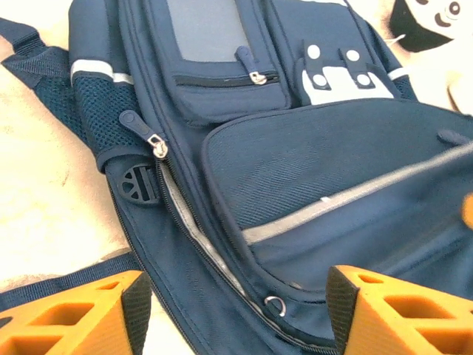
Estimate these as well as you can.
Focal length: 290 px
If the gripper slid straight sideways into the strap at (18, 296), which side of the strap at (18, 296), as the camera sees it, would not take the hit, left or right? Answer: left
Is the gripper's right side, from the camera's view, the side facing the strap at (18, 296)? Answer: no
